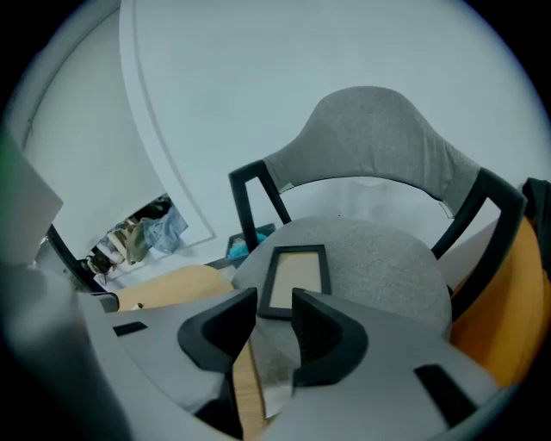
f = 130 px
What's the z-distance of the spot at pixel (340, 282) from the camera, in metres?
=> Approximately 0.20 m.
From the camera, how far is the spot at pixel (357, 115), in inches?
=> Approximately 10 in.
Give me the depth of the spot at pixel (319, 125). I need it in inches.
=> Approximately 13 in.
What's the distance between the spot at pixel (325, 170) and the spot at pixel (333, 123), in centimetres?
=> Approximately 14 cm.
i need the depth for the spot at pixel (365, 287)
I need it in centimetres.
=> Approximately 18 cm.
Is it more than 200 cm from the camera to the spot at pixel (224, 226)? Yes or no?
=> No.
